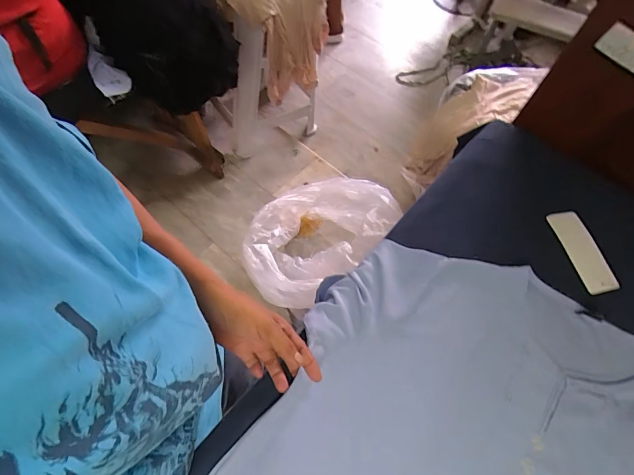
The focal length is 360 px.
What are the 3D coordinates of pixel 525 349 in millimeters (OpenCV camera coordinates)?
(250, 133, 435)

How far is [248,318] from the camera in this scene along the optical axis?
13.87 inches

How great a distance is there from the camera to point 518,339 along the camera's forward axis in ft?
1.44

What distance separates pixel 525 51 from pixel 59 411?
2458 millimetres

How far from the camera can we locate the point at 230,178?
1.59 meters

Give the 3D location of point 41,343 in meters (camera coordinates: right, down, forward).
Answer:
(-0.113, 0.044, 0.149)

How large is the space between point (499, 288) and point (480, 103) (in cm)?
75.9

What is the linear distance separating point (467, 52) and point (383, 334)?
2.03 meters

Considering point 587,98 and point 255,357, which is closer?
point 255,357

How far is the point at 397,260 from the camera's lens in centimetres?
47.3

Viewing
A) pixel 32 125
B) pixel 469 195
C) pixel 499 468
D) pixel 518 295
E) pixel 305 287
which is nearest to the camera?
pixel 32 125

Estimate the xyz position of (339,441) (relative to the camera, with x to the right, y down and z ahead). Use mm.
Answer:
(24, 218, 389)

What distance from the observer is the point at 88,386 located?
172 millimetres

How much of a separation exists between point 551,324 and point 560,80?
14.55 inches

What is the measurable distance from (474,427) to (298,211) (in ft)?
3.19

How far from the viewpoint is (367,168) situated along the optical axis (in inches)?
65.20

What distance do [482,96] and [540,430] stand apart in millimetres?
931

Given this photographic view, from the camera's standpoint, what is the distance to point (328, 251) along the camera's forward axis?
44.30 inches

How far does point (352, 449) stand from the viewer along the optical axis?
38.6 cm

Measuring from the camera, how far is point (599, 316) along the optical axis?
464 millimetres

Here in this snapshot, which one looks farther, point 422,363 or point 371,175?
point 371,175

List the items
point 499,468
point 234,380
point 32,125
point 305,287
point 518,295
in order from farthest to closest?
point 305,287, point 234,380, point 518,295, point 499,468, point 32,125

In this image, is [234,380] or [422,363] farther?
[234,380]
